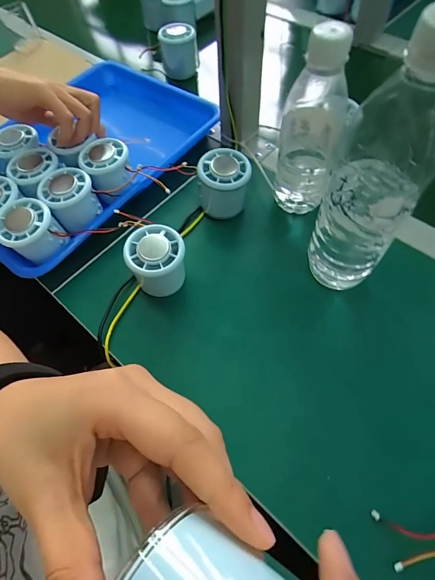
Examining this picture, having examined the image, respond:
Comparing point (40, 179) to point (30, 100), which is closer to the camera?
point (30, 100)

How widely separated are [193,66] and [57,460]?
1.884 feet

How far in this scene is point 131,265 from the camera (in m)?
0.303

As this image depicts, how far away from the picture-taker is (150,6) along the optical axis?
1.870ft

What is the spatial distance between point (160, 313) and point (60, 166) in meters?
0.202

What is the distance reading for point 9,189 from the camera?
0.354 m

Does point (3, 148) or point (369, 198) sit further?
point (3, 148)

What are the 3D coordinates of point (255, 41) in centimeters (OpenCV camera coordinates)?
(4.0, -26.0, 34.4)

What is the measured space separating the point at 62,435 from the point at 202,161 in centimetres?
29.9

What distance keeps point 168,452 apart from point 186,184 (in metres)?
0.356

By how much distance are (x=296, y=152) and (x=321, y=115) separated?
0.042 m

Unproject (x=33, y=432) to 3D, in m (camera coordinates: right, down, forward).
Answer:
(-0.079, 0.061, 0.141)

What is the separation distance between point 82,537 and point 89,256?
302 mm

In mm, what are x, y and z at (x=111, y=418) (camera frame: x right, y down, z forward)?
(-42, 51, 130)

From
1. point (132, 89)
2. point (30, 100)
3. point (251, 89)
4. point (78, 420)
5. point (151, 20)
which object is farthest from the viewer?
point (151, 20)

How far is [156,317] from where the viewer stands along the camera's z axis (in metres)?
0.357

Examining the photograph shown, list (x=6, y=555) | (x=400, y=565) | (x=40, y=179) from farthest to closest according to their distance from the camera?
(x=40, y=179) > (x=400, y=565) > (x=6, y=555)

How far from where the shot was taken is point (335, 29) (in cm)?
24.7

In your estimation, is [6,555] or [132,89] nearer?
[6,555]

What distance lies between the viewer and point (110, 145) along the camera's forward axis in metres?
0.372

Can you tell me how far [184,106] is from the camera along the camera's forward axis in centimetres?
47.2

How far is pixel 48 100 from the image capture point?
0.323 metres

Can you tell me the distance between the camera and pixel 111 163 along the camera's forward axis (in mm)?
364
